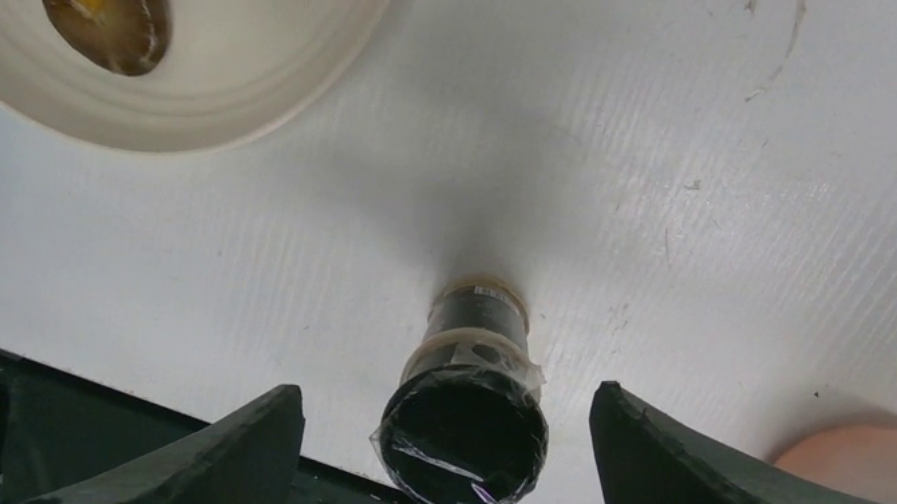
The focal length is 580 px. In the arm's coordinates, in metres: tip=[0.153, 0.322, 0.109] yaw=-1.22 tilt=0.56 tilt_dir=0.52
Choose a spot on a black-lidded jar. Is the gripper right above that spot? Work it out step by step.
Black-lidded jar: pixel (461, 437)
Where the gripper would land: (447, 394)
Offset right in the image ≈ 0.005 m
Offset up in the image ≈ -0.004 m
Image right, in the arm's axes = (cos(yaw), sin(yaw)) = (cos(-1.22), sin(-1.22)) = (0.344, -0.939)
Image up, in the arm's axes = (-sin(yaw), cos(yaw)) = (0.939, 0.344)
Move = offset right × image right + offset up × image up = 0.005 × (0.344, -0.939) + (-0.004) × (0.939, 0.344) = (-0.002, -0.006) m
Target = tip + move = (0.153, 0.322) + (-0.002, -0.006) = (0.151, 0.316) m
Distance to move = √((-0.002)² + (-0.006)²) = 0.006 m
Lined up (within 0.02 m)? 0.006 < 0.02, so yes
